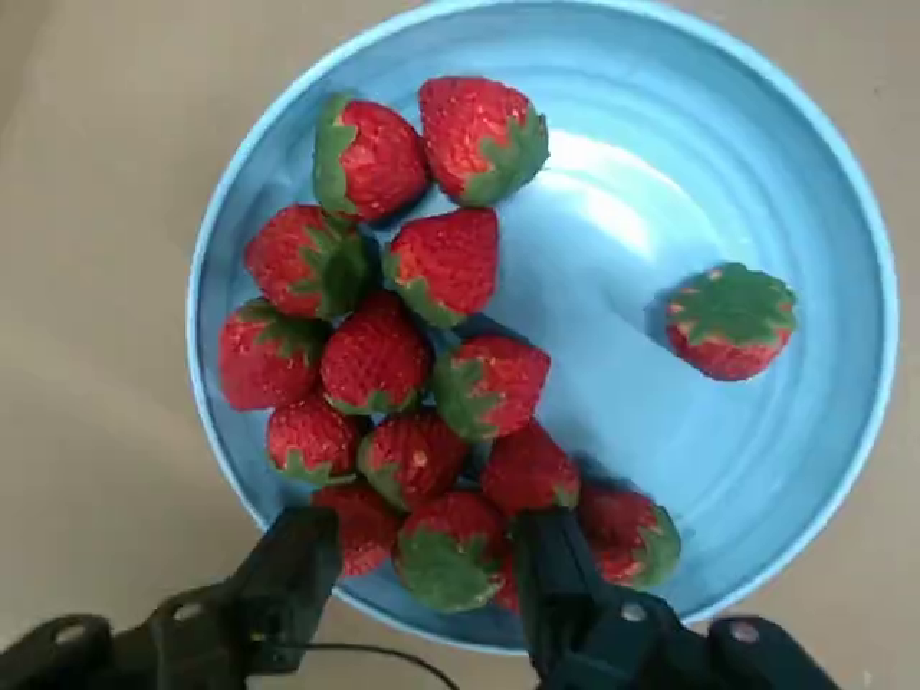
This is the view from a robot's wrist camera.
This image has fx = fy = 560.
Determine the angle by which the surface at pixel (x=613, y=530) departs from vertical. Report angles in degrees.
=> 33 deg
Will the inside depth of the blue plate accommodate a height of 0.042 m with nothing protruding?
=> no
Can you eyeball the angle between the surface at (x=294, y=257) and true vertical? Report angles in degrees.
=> 72 deg
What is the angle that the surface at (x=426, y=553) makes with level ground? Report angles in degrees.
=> 28 deg
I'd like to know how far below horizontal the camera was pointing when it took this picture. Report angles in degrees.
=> 72 deg
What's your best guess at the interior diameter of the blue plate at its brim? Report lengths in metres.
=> 0.191 m
